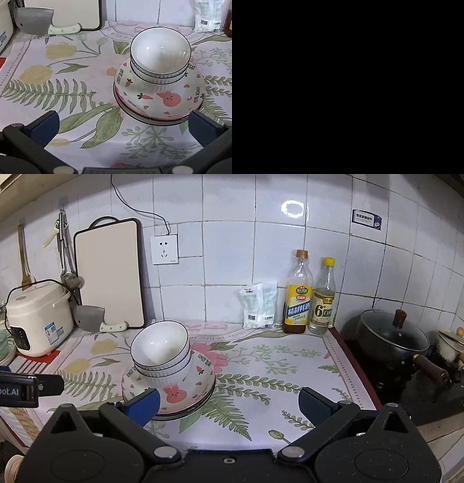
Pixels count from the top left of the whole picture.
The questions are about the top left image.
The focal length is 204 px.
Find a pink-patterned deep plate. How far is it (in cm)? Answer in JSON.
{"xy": [159, 99], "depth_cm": 42.9}
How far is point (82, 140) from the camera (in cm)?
38.3
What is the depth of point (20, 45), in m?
0.61
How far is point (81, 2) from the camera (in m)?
0.62
